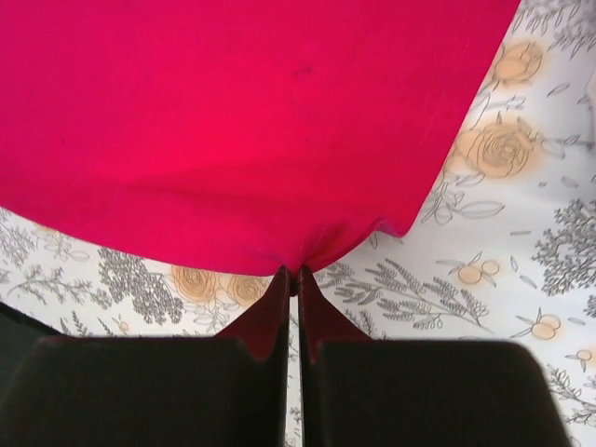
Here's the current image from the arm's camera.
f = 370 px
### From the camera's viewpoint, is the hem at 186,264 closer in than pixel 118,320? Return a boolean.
true

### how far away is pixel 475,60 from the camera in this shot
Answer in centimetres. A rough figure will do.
17 cm

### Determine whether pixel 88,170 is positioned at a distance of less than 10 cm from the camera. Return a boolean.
false

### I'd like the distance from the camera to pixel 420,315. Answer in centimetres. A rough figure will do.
21 cm

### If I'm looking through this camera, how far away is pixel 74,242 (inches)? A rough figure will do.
12 in

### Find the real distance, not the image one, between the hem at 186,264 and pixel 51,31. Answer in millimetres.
181 mm

